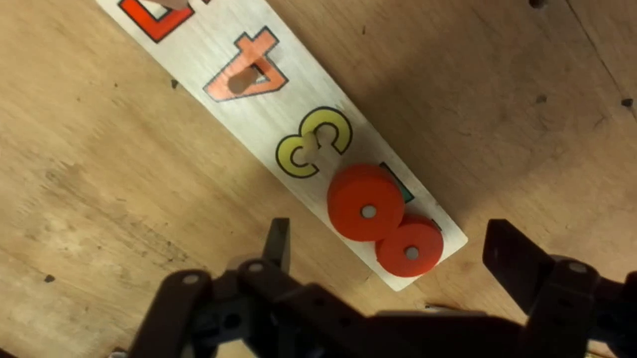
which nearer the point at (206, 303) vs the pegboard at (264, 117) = point at (206, 303)
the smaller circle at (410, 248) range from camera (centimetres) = 19
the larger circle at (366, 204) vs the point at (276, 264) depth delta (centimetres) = 4
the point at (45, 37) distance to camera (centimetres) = 17
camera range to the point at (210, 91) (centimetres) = 17
